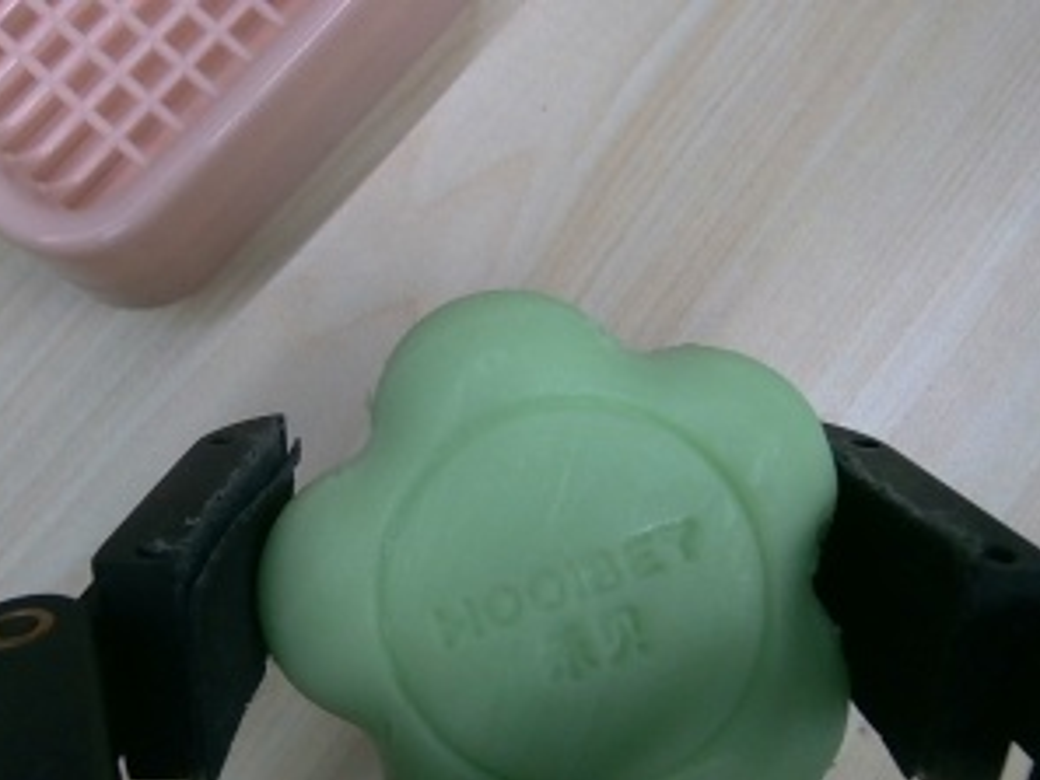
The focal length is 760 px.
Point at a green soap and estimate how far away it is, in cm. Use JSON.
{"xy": [541, 606], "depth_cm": 7.5}
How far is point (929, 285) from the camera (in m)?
0.167
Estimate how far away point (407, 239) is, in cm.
16.5
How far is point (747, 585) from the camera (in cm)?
7.6
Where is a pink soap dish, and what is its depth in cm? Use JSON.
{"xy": [124, 120], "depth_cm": 15.1}
